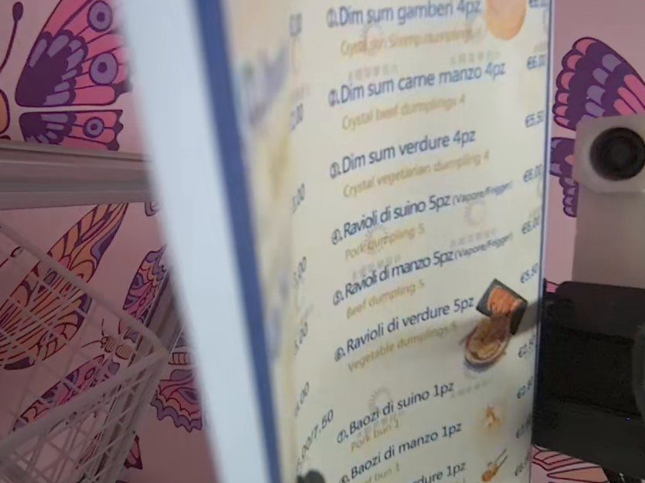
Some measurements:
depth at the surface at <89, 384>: 0.578 metres
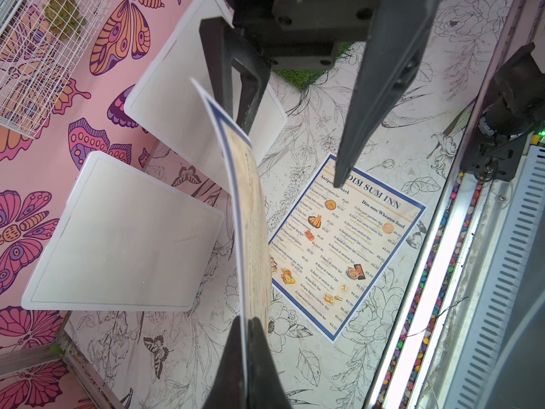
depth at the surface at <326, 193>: 0.514 metres
